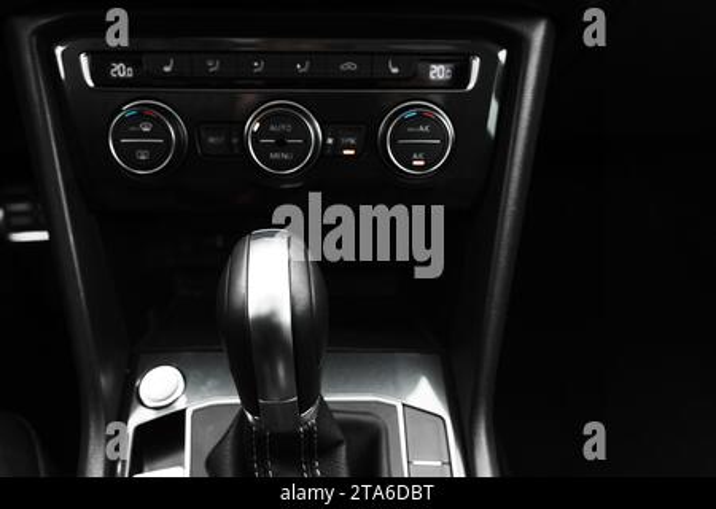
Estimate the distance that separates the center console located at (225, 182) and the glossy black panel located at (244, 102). It comes to 4.8 cm.
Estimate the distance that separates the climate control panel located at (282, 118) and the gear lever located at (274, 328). It comes to 16.5 cm.
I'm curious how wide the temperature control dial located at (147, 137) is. Probably around 4.1 cm.
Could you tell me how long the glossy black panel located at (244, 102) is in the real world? Probably 23.5 cm.
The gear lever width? Just about 4.8 cm.
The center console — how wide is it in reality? I'd say 26.3 cm.
